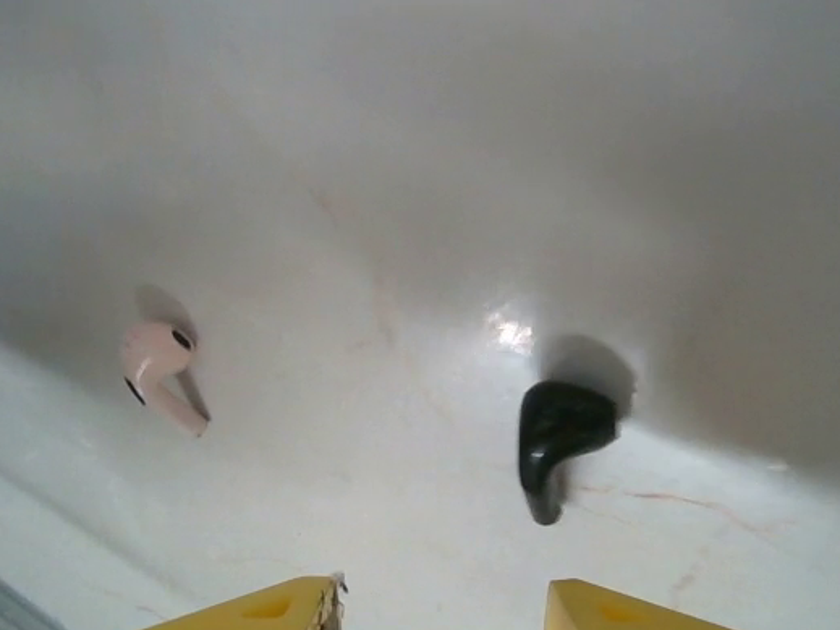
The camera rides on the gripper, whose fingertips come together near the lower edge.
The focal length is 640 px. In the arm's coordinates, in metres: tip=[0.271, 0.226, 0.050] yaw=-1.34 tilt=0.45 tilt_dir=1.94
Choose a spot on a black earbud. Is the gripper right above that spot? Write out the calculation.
Black earbud: pixel (562, 444)
Going straight down, the gripper lands at: (512, 489)
Error right in the image ≈ 0.009 m
Error up in the image ≈ 0.014 m
Image right, in the arm's axes = (cos(yaw), sin(yaw)) = (cos(-1.34), sin(-1.34)) = (0.229, -0.973)
Image up, in the arm's axes = (-sin(yaw), cos(yaw)) = (0.973, 0.229)
Move = error right · image right + error up · image up = 0.009 · (0.229, -0.973) + 0.014 · (0.973, 0.229) = (0.016, -0.006) m
Goal = tip + move = (0.271, 0.226) + (0.016, -0.006) = (0.287, 0.220) m
Length of the move = √(0.016² + (-0.006)²) = 0.017 m
Lined up (within 0.02 m)? 0.017 < 0.02, so yes
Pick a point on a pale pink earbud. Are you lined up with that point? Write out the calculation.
Pale pink earbud: pixel (154, 350)
Going straight down, the gripper lands at: (512, 489)
Error right in the image ≈ -0.087 m
Error up in the image ≈ 0.008 m
Image right, in the arm's axes = (cos(yaw), sin(yaw)) = (cos(-1.34), sin(-1.34)) = (0.229, -0.973)
Image up, in the arm's axes = (-sin(yaw), cos(yaw)) = (0.973, 0.229)
Move = error right · image right + error up · image up = -0.087 · (0.229, -0.973) + 0.008 · (0.973, 0.229) = (-0.012, 0.086) m
Goal = tip + move = (0.271, 0.226) + (-0.012, 0.086) = (0.259, 0.312) m
Length of the move = √((-0.012)² + 0.086²) = 0.087 m
Lined up (within 0.02 m)? 0.087 ≥ 0.02, so no
